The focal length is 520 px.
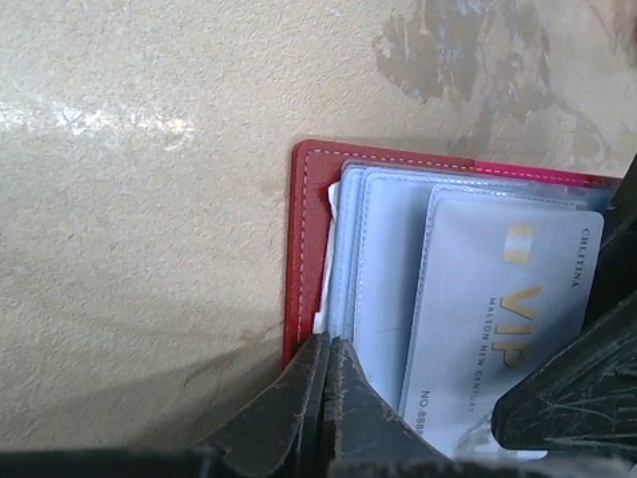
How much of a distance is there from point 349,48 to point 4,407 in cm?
12.2

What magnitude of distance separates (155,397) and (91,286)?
3.0 centimetres

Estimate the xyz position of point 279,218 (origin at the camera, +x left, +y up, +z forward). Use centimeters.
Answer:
(1.0, 0.5, 14.0)

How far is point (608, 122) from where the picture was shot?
11.92 inches

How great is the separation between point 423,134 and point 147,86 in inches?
3.87

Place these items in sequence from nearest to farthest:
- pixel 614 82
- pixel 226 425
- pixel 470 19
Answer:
1. pixel 226 425
2. pixel 470 19
3. pixel 614 82

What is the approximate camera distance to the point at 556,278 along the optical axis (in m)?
0.148

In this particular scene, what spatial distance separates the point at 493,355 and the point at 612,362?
35mm

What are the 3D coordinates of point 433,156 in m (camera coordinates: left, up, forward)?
(-0.036, 0.026, 0.162)

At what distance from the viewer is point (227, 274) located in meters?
0.130

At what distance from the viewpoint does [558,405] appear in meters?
0.128

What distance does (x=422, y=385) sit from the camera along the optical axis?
0.154 m

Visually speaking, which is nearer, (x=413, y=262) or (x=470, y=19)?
(x=413, y=262)

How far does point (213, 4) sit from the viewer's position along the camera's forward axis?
12.2 cm

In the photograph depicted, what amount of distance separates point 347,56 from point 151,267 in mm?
82

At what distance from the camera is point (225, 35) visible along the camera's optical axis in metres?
0.125

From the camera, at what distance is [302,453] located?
0.076m

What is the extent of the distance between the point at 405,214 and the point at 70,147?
86 millimetres

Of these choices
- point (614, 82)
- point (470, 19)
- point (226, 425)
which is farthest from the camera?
point (614, 82)

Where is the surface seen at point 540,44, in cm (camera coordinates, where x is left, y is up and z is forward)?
(-10.2, 8.9, 23.4)

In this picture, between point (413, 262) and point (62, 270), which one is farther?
point (413, 262)

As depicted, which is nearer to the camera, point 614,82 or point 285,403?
point 285,403

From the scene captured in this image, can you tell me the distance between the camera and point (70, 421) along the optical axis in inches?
4.23
